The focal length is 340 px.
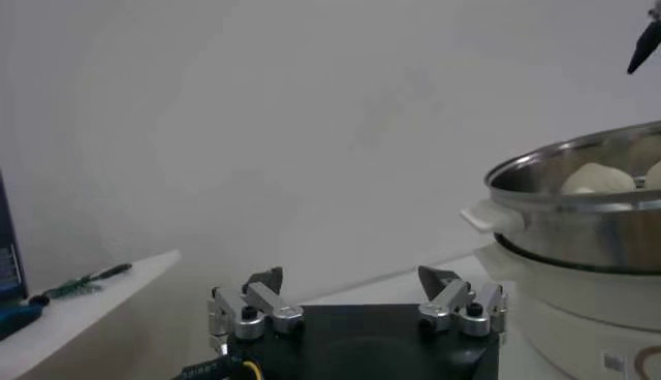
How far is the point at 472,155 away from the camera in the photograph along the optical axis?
0.698 metres

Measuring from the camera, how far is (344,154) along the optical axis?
706 mm

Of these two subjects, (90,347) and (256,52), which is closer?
(256,52)

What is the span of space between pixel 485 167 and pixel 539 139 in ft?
0.394

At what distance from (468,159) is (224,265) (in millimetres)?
573

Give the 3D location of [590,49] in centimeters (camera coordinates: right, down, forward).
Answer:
(50.0, -28.1, 65.5)

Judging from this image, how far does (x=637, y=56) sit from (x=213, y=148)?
0.706 meters

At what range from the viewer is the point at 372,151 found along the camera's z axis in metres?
0.703

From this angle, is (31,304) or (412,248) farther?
(412,248)

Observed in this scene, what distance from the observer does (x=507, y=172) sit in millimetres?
460

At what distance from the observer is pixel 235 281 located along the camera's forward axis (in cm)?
76.0

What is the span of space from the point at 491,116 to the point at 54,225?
980 millimetres

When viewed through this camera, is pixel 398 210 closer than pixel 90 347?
Yes

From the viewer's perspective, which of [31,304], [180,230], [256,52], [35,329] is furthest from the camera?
[180,230]

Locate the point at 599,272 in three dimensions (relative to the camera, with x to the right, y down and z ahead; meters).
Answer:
(0.232, 0.069, 0.293)

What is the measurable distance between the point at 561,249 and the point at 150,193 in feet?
2.442

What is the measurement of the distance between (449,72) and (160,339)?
0.873 metres

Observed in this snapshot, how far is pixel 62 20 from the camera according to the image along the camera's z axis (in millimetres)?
680

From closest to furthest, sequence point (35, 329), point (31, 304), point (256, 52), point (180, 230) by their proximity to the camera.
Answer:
1. point (35, 329)
2. point (31, 304)
3. point (256, 52)
4. point (180, 230)

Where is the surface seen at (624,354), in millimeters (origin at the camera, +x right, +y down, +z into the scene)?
(263, 146, 304)

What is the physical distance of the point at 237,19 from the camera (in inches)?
26.42

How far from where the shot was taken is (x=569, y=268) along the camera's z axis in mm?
312

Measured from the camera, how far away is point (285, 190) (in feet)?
2.368
